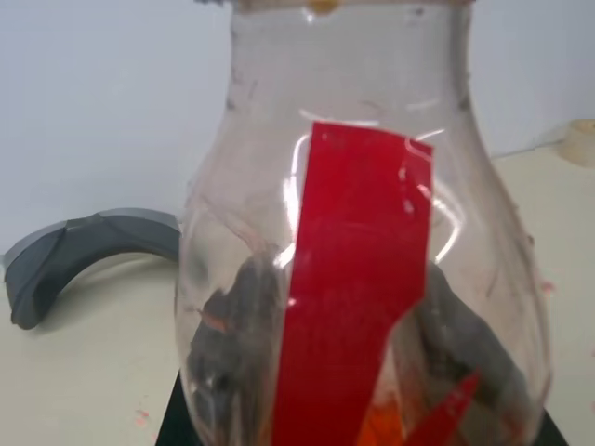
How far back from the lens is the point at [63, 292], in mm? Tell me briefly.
It's 395 millimetres away.
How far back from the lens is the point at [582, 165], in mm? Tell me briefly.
It's 550 millimetres away.
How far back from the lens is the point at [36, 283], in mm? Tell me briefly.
It's 329 millimetres away.
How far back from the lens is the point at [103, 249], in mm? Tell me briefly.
It's 383 millimetres away.
